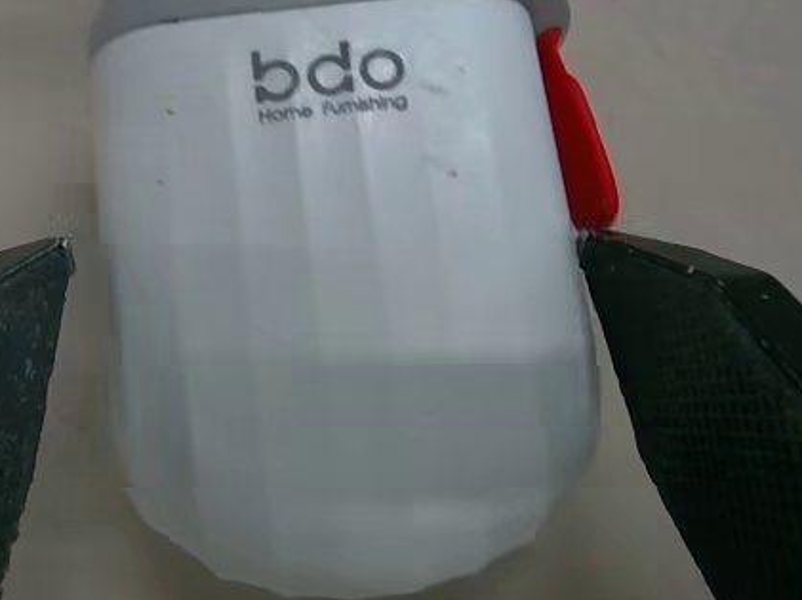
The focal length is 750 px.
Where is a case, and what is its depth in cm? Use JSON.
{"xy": [338, 309], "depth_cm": 8.5}
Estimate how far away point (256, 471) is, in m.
0.083
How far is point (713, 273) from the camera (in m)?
0.077
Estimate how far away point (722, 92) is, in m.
0.134
